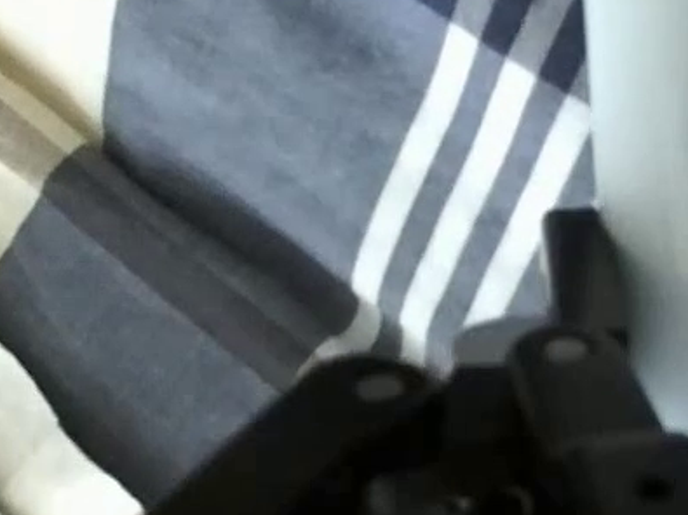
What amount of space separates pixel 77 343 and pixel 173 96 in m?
0.048

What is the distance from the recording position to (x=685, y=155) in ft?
0.484

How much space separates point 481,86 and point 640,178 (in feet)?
0.213

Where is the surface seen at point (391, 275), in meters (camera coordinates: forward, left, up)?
(0.227, -0.009, -0.003)

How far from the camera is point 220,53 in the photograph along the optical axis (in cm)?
23.0

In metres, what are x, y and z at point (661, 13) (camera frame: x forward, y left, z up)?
(0.147, -0.038, 0.029)

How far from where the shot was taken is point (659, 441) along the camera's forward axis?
103 mm

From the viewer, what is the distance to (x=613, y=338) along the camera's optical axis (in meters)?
0.136

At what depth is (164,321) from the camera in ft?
0.784

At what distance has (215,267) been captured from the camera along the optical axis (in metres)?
0.236

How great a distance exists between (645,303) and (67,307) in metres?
0.126

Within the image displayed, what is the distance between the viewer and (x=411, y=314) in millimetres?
227

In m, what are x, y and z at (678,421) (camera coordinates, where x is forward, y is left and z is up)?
(0.152, -0.040, -0.020)

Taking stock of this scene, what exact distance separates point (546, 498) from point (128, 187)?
0.489ft

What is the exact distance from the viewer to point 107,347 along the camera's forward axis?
0.241 metres

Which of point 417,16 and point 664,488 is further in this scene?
point 417,16

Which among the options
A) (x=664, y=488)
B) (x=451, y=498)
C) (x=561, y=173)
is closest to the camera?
(x=664, y=488)

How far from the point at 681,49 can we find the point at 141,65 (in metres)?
0.120

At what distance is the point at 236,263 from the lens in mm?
237

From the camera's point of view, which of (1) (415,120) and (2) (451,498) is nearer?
(2) (451,498)

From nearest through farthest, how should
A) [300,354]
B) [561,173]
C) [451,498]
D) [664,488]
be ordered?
[664,488] < [451,498] < [561,173] < [300,354]

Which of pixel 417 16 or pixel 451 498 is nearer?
pixel 451 498

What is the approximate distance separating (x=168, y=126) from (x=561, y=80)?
0.075 m
